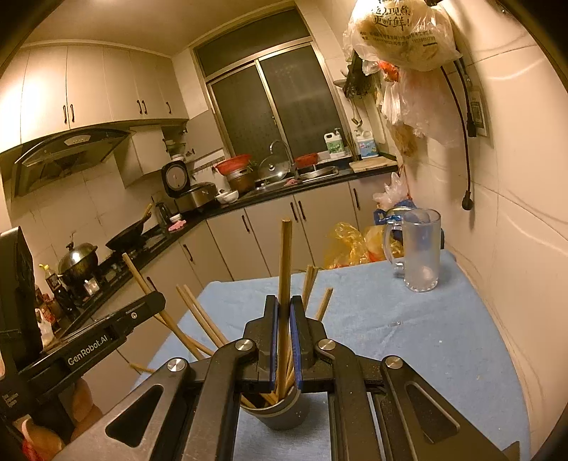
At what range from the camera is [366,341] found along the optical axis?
1.039 ft

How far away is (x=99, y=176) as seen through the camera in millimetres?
1165

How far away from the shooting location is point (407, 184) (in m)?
1.016

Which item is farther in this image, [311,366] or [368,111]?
[368,111]

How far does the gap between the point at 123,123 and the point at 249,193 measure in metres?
1.161

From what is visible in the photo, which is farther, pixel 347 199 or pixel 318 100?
pixel 318 100

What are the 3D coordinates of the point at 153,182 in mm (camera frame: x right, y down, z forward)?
(-1166, -583, 1714)

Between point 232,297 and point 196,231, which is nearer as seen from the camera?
point 232,297

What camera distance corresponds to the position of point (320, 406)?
0.239m

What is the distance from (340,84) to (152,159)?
1.530 metres

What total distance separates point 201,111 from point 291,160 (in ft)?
3.324

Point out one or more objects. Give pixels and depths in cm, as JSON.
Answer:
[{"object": "handle", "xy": [388, 243], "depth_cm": 40.5}]

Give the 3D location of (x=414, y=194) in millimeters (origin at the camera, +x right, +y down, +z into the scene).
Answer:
(697, -261, 954)

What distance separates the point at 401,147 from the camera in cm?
77.7

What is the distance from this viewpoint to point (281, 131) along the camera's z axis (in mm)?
1751

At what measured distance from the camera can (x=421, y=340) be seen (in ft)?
0.886

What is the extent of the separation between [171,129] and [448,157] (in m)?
2.192

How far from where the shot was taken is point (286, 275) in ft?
0.355
